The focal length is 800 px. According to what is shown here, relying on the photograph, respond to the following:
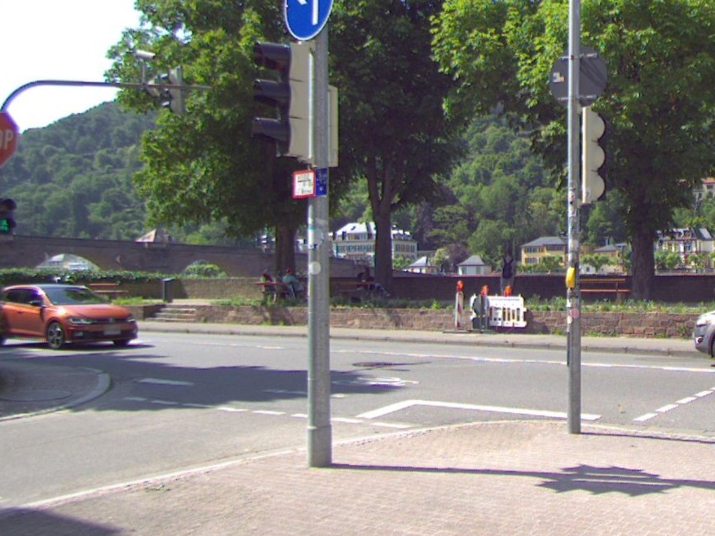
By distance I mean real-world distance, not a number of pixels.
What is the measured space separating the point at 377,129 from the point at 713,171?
1271 cm

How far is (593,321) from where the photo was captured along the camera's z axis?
2121 cm

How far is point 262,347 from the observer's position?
17944 millimetres

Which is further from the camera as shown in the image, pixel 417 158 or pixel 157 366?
pixel 417 158

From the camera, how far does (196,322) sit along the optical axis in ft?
89.9

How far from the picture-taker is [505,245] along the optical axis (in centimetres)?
2846

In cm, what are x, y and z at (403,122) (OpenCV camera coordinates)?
(179, -523, 3047)

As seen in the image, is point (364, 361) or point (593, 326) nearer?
point (364, 361)

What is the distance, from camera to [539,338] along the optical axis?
19078 mm

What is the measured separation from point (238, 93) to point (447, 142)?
8.39 meters

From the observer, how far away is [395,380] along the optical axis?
11992 mm

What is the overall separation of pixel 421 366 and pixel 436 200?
22.0 meters

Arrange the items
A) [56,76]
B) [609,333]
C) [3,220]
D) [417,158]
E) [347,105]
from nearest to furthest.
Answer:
[3,220]
[56,76]
[609,333]
[347,105]
[417,158]

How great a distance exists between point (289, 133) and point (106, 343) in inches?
567

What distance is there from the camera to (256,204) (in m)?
35.8

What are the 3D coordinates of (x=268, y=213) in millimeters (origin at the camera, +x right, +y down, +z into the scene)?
(-3472, -2183, 34662)

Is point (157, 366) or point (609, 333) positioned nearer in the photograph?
point (157, 366)

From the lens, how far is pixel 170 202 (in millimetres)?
37055

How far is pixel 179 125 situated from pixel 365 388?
904 inches

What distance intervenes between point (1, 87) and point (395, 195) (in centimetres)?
2123

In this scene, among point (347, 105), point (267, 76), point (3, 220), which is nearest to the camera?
point (267, 76)

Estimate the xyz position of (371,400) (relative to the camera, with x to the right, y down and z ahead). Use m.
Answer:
(0.20, 1.59, 10.22)

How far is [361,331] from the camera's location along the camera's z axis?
2274 cm
